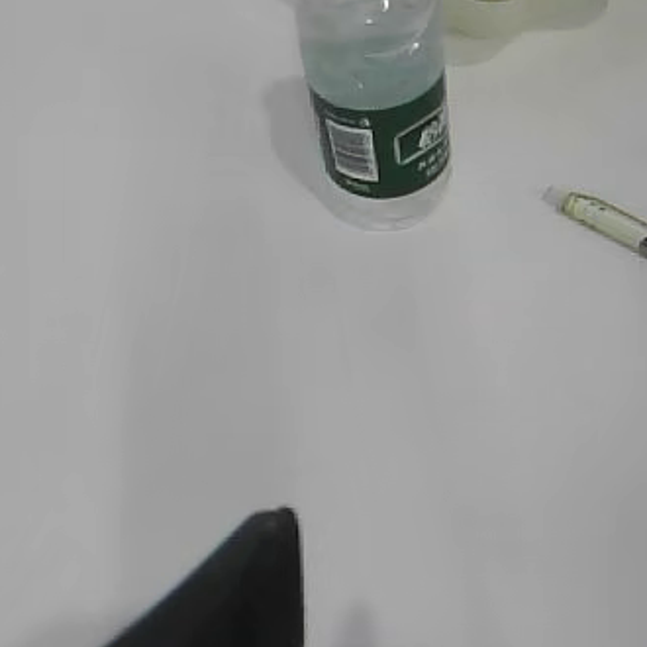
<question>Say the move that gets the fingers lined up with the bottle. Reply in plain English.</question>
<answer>Aiming the tool tip at the bottle without moving forward requires 3.9 cm to the left and 5.1 cm up.</answer>
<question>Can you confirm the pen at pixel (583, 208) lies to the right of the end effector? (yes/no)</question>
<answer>Yes</answer>
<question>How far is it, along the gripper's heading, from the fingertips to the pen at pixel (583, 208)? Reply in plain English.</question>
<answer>The approach-axis offset between the TCP and the pen at pixel (583, 208) is 33.9 cm.</answer>
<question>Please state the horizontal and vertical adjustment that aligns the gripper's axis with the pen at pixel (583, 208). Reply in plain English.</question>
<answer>To center the pen at pixel (583, 208) on the tool axis, the gripper moves 5.3 cm to the right and 3.6 cm down.</answer>
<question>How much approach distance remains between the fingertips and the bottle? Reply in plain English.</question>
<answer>Depth-wise, along the approach, the bottle lies in front of the fingers by 28.4 cm.</answer>
